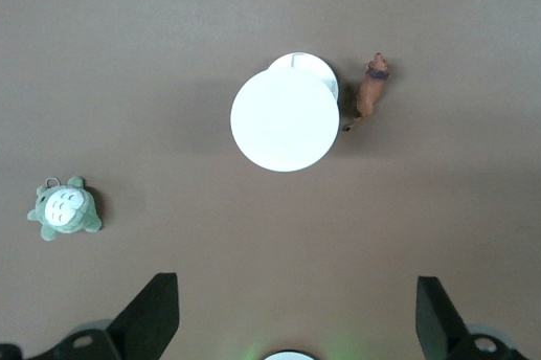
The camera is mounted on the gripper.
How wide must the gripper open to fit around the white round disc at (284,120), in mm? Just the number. 115
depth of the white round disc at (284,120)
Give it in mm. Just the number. 433
